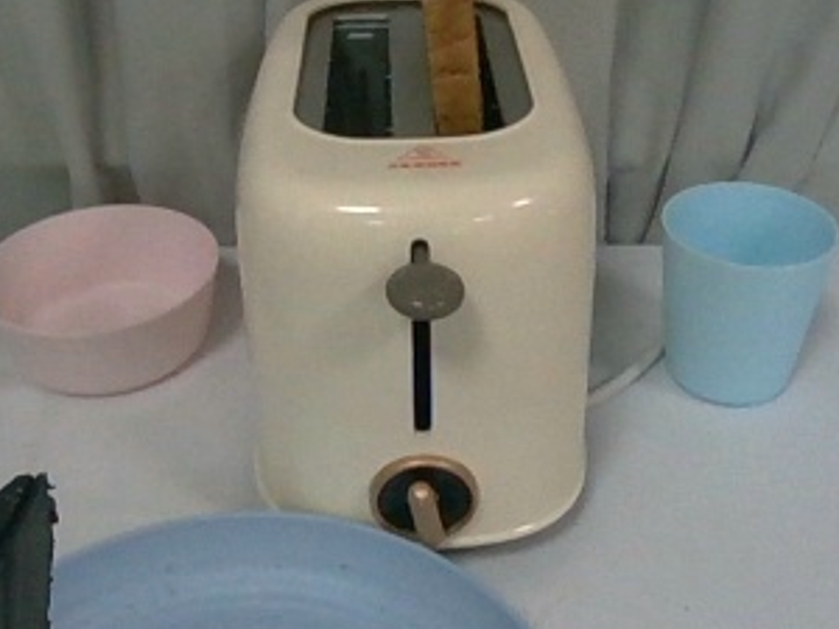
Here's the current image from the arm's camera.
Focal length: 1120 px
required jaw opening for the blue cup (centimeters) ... 6.6
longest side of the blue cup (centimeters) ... 10.3
